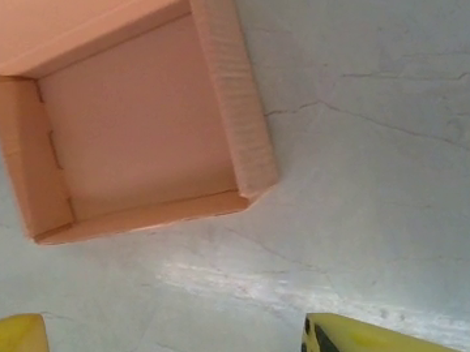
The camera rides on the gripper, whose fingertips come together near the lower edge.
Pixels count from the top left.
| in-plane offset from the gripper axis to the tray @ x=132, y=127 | 2.2 cm to the left, then 5.2 cm down |
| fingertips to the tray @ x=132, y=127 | 22.0 cm |
